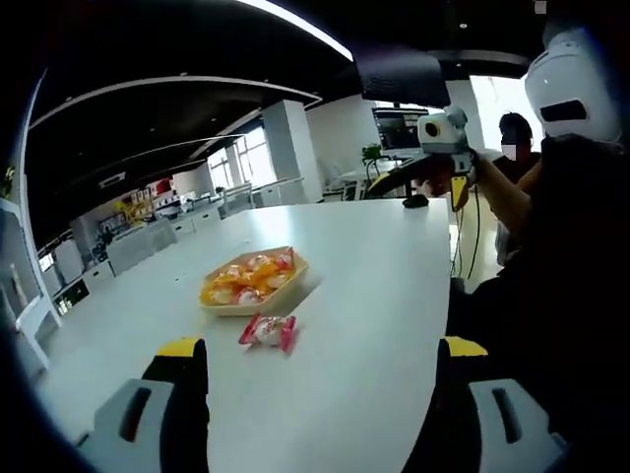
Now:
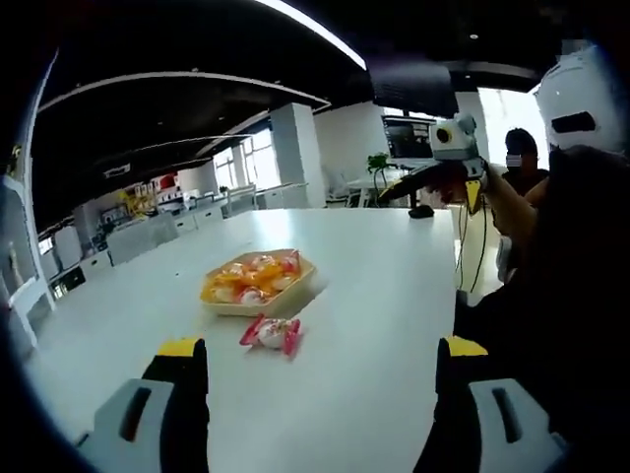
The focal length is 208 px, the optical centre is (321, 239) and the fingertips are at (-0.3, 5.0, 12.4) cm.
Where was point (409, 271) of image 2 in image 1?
[403, 263]
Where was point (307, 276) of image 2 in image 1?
[301, 273]
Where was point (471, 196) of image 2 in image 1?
[455, 193]
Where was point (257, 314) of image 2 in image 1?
[254, 313]
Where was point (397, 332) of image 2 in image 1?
[391, 325]
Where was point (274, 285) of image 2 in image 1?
[269, 283]
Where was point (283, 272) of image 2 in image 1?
[278, 270]
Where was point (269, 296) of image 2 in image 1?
[264, 294]
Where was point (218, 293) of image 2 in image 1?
[216, 295]
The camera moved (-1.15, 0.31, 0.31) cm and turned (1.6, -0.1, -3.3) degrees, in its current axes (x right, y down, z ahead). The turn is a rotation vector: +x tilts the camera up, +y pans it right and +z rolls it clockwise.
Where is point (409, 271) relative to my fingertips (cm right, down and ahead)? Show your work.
Same point in image 1: (403, 263)
Lens distortion: small
Without the rotation = (403, 263) rotated by (-1.6, 0.1, 3.3) degrees = (402, 274)
Disparity in x = 402 − 409 = -7 px, too small to triangulate
Depth by eye ≈ 33.7 cm
Right of the camera ≈ 15.2 cm
Down from the camera ≈ 5.5 cm
Offset = (right, down, depth) − fingertips = (15.2, 5.5, 33.7) − (-0.3, 5.0, 12.4) = (15.5, 0.5, 21.3) cm
Between the fingers? no
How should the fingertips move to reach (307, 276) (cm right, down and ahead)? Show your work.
Same point in image 1: (301, 273)
Lens distortion: small
Without the rotation = (301, 273) rotated by (-1.6, 0.1, 3.3) degrees = (299, 278)
Disparity in x = 299 − 307 = -8 px, too small to triangulate
Depth by eye ≈ 31.5 cm
Right of the camera = (x − centre x) × depth / focal length = (307 − 321) × 31.5 / 208 = -2.1 cm
Down from the camera = (y − centre y) × depth / focal length = (276 − 239) × 31.5 / 208 = 5.6 cm
Offset = (right, down, depth) − fingertips = (-2.1, 5.6, 31.5) − (-0.3, 5.0, 12.4) = (-1.8, 0.6, 19.1) cm
Between the fingers? no
